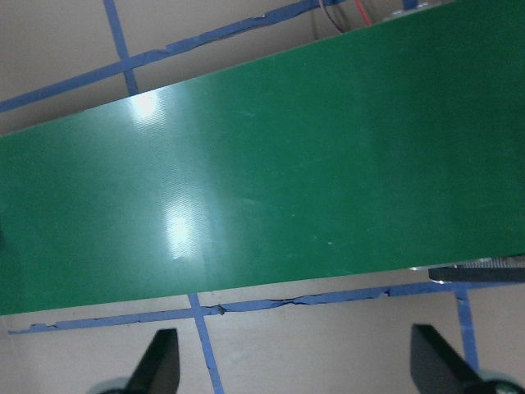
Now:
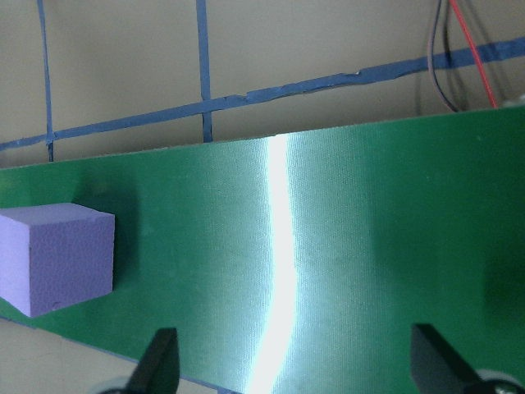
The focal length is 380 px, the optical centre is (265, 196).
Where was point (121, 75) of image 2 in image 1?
[20, 47]
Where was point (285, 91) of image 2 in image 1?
[202, 40]
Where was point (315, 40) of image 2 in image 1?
out of view
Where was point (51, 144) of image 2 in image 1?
out of view
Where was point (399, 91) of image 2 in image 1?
[300, 27]
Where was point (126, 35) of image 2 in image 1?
[17, 4]
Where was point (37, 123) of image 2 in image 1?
out of view
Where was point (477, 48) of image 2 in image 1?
out of view
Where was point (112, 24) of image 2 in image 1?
out of view
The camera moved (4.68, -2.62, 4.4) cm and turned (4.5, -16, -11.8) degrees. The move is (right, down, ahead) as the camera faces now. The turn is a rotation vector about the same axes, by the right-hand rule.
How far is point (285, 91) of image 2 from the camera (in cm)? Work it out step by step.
Match in image 1: (202, 40)
Lens distortion: small
Corrected for the turn = (202, 40) rotated by (-4.5, 16, 11.8) degrees = (338, 75)
Shift in x = 338 - 285 = 53 px
Pixels from centre = 338 - 265 = 73 px
Depth = (focal length × move right - pixels from centre × move ahead) / shift = (380 × 4.68 - 73 × 4.4) / 53 = (1778.4 - 321.2) / 53 = 1457.2 / 53 = 27.5 cm
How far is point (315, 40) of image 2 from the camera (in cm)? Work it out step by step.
Match in image 1: out of view, so can't triangulate
Depth by eye ≈ 25.9 cm
